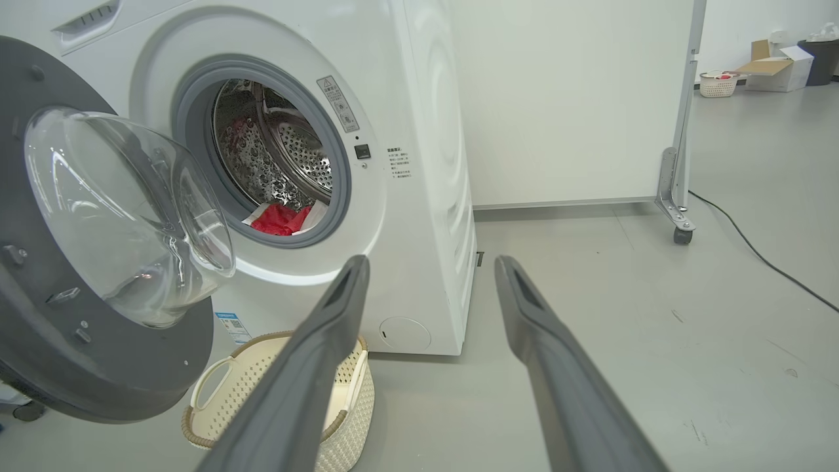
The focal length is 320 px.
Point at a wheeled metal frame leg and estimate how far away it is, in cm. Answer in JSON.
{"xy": [683, 233], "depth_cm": 83.2}
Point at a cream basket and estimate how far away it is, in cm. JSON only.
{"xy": [208, 417], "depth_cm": 50.0}
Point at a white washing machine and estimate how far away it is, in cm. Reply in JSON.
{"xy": [196, 64], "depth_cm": 44.1}
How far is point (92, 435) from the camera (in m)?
0.64
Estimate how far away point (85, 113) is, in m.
0.32
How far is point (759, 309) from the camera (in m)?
0.63
